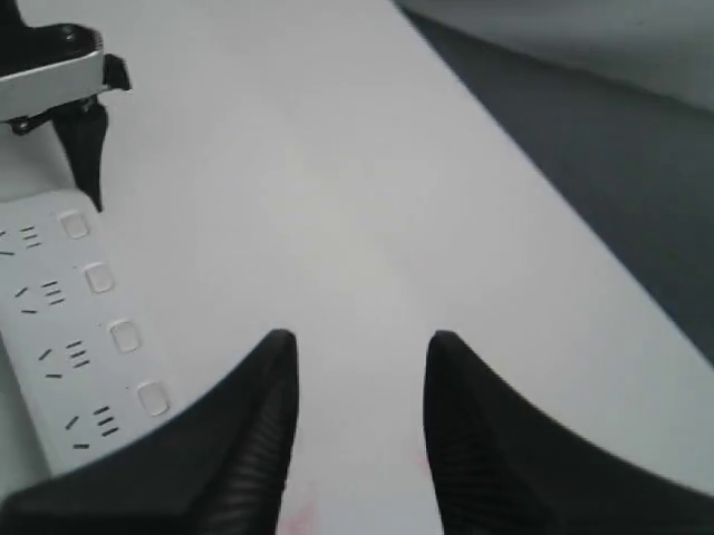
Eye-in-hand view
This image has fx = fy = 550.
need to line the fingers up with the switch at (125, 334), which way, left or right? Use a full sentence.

For alignment with the switch at (125, 334), the direction of travel is left.

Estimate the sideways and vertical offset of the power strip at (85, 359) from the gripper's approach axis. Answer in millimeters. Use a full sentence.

In the gripper's frame, pointing the fingers straight at the power strip at (85, 359) calls for a shift of 144 mm left and 87 mm down.

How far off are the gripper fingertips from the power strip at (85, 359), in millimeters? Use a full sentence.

The gap between the jaw tips and the power strip at (85, 359) is about 231 mm.

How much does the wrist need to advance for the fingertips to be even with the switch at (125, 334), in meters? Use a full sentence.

Projected onto the approach axis, the distance from the fingertips to the switch at (125, 334) comes to 0.176 m.

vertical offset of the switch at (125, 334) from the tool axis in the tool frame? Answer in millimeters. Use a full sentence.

In the gripper frame, the vertical correction needed to align with the switch at (125, 334) is 84 mm down.

